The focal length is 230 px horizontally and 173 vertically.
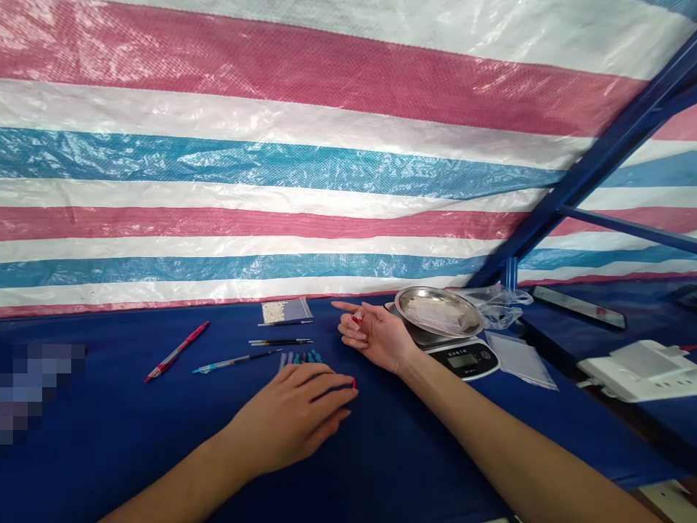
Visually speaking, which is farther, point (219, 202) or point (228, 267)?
point (228, 267)

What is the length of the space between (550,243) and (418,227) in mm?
378

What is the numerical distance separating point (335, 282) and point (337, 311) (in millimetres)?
90

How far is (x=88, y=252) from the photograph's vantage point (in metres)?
0.334

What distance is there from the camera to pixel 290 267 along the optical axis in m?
0.483

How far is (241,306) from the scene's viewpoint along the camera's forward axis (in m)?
0.460

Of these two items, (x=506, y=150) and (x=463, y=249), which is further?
(x=463, y=249)

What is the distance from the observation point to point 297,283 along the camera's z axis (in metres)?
0.507

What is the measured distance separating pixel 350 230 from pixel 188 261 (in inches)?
13.08

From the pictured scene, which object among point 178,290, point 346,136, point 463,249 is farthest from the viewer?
point 463,249

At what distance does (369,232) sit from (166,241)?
1.278ft

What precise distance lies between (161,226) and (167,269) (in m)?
0.123

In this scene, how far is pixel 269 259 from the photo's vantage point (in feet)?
1.498

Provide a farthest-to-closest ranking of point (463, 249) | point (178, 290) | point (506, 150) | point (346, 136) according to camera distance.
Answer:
point (463, 249) → point (178, 290) → point (506, 150) → point (346, 136)

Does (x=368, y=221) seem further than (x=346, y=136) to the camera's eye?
Yes

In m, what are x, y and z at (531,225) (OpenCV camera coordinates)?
(0.335, -0.090, 0.500)

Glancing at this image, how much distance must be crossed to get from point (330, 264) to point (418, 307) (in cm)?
21.0

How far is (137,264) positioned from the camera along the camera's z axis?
1.245 feet

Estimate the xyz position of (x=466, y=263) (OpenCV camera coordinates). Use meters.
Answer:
(0.250, 0.005, 0.552)

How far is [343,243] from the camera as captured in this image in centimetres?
48.7

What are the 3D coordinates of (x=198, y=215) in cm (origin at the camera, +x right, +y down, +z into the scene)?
(-26.3, -10.8, 35.6)

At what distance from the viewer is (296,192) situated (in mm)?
363

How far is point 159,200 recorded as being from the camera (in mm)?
316
